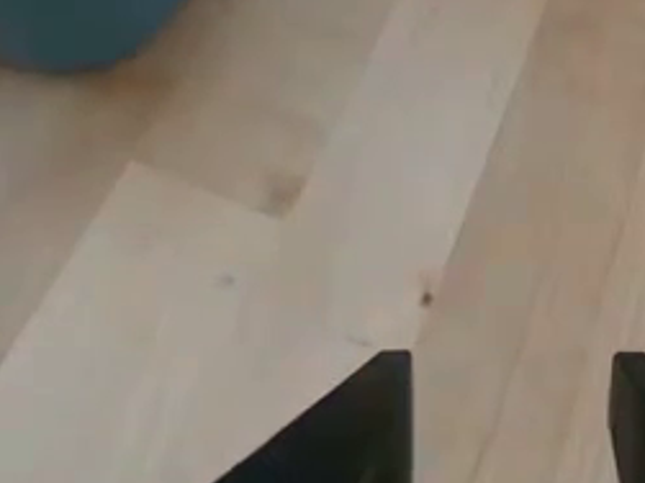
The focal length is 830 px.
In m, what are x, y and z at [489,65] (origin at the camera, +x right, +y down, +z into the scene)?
(0.055, -0.058, 0.271)

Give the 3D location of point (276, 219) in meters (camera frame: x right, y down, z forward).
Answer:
(-0.012, -0.006, 0.242)

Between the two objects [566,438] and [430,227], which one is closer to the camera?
[566,438]

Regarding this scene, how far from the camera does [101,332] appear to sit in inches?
8.84

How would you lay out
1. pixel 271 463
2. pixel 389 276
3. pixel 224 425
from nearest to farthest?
1. pixel 271 463
2. pixel 224 425
3. pixel 389 276

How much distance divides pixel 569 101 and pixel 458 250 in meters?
0.069

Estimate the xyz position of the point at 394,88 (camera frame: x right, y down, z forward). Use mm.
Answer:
(23, -49, 264)

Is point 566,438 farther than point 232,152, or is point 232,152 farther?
point 232,152

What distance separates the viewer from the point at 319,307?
23.1 cm

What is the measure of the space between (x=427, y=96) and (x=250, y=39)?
58mm

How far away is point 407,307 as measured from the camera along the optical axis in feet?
0.764

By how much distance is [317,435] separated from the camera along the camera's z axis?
0.080 m

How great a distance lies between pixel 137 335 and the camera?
225 millimetres

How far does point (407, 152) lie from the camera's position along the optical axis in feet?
0.834

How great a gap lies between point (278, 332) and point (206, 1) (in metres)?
0.113

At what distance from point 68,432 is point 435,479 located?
0.299 ft

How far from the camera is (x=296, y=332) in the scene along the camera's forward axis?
228 mm

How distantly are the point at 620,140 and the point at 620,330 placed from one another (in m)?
0.067

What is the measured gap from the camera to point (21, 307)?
0.226 m

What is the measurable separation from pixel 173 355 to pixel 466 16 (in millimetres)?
148

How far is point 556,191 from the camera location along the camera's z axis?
0.252m

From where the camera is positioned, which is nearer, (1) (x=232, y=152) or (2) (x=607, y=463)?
(2) (x=607, y=463)

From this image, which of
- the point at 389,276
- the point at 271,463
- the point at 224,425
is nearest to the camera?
the point at 271,463
